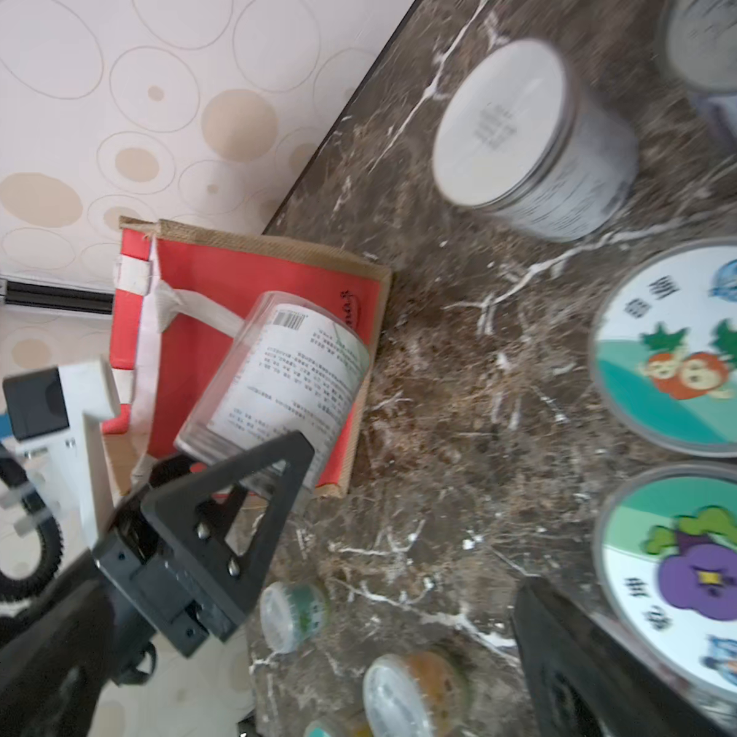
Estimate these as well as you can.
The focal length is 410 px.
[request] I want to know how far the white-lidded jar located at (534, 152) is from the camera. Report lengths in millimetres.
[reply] about 218 mm
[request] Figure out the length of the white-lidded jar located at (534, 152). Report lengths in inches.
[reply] about 4.9 in
